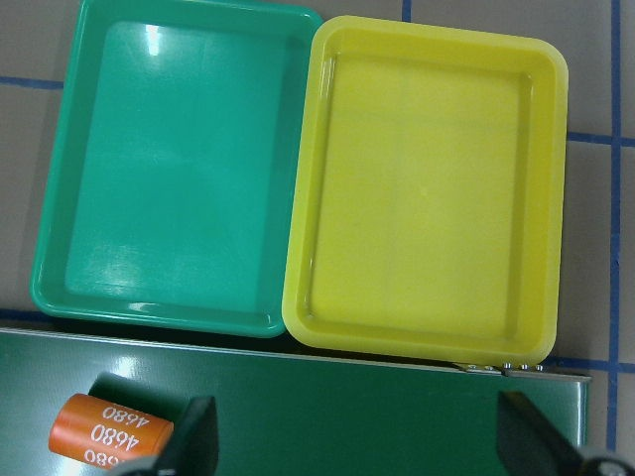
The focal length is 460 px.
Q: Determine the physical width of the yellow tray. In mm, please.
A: 257 mm
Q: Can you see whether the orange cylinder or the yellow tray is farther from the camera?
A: the yellow tray
